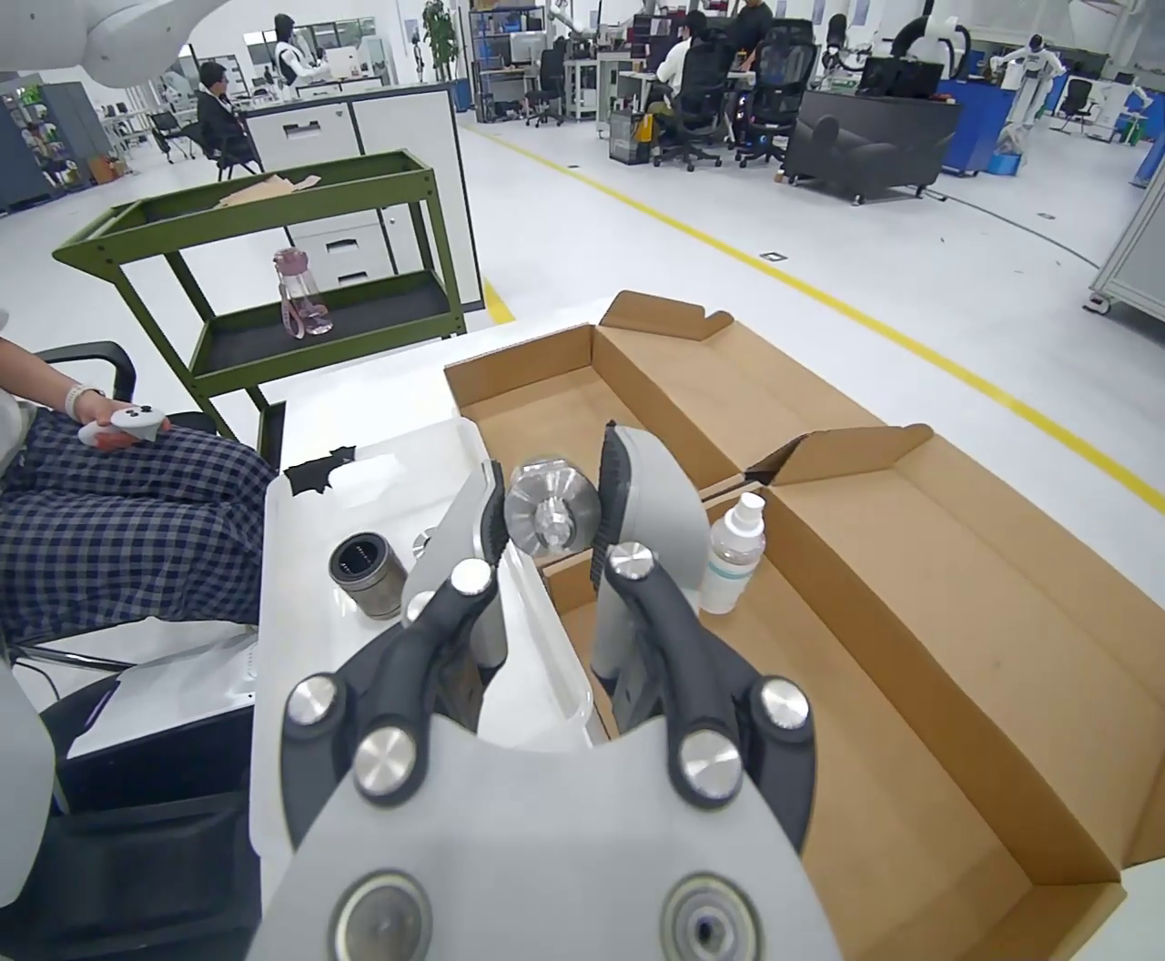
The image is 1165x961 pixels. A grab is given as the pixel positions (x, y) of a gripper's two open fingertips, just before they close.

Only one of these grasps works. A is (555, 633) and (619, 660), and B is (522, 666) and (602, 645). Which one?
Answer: B

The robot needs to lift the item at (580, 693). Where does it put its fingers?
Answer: [[535, 655], [582, 639]]

